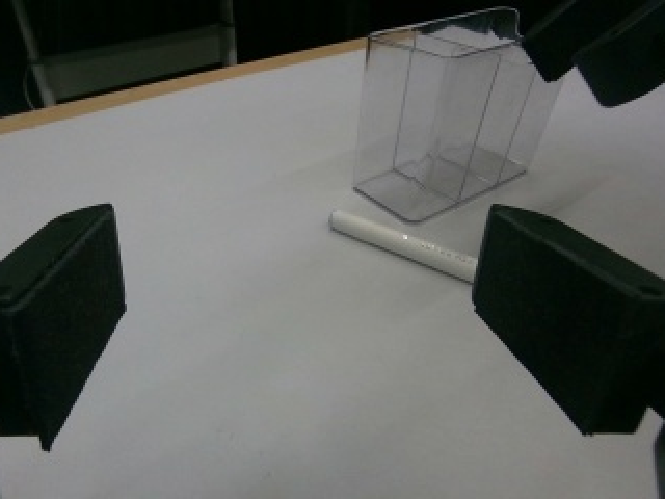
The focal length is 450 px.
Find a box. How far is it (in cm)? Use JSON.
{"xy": [449, 102], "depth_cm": 24.5}
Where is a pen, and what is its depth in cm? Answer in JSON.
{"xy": [404, 244], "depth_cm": 25.8}
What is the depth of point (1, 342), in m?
0.067
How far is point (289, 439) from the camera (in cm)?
17.5
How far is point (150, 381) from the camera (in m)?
0.198
